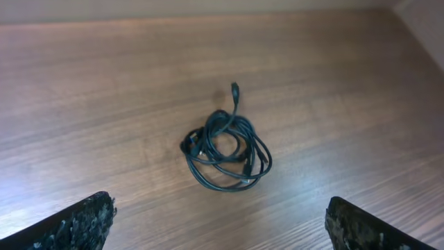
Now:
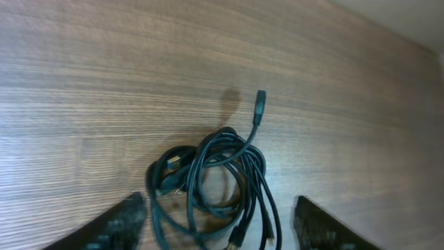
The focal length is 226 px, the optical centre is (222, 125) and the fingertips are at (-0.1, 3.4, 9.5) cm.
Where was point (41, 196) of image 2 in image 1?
[132, 170]
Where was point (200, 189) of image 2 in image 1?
[215, 149]
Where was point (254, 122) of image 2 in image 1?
[234, 102]
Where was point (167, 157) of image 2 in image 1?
[188, 135]
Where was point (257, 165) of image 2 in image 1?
[247, 127]
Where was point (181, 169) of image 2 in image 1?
[199, 141]
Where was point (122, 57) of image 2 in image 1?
[149, 95]
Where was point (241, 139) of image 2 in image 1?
[230, 114]
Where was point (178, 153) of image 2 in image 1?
[195, 132]
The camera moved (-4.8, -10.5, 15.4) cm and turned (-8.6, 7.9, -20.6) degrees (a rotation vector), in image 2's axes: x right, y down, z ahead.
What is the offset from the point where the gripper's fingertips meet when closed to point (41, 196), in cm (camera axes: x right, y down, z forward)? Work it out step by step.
Match in image 1: (132, 170)
Lens distortion: small
With the camera's turn undone = (132, 170) rotated by (8.6, -7.9, 20.6) degrees = (90, 96)
Disparity in y = 96 - 196 = -100 px
Pixels from centre = 96 - 125 = -29 px
Depth = (focal length * move down - pixels from centre * move ahead) / disparity = (226 * (-10.5) - (-29) * 15.4) / (-100) = (-2373 - (-446.6)) / (-100) = -1926.4 / (-100) = 19.3 cm
Right of the camera: about -15.8 cm
Down from the camera: about 6.1 cm
Offset = (right, down, depth) - fingertips = (-15.8, 6.1, 19.3) - (-0.1, 3.4, 9.5) = (-15.7, 2.7, 9.8) cm
Between the fingers? no
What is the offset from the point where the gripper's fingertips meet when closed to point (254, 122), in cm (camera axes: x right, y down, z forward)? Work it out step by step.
Match in image 1: (234, 102)
Lens distortion: small
With the camera's turn undone = (234, 102) rotated by (8.6, -7.9, 20.6) degrees = (217, 68)
Disparity in y = 68 - 122 = -54 px
Pixels from centre = 68 - 125 = -57 px
Depth = (focal length * move down - pixels from centre * move ahead) / disparity = (226 * (-10.5) - (-57) * 15.4) / (-54) = (-2373 - (-877.8)) / (-54) = -1495.2 / (-54) = 27.7 cm
Right of the camera = (x - centre x) * depth / focal length = (254 - 222) * 27.7 / 226 = 3.9 cm
Down from the camera = (y - centre y) * depth / focal length = (122 - 125) * 27.7 / 226 = -0.4 cm
Offset = (right, down, depth) - fingertips = (3.9, -0.4, 27.7) - (-0.1, 3.4, 9.5) = (4.0, -3.8, 18.2) cm
Between the fingers? no
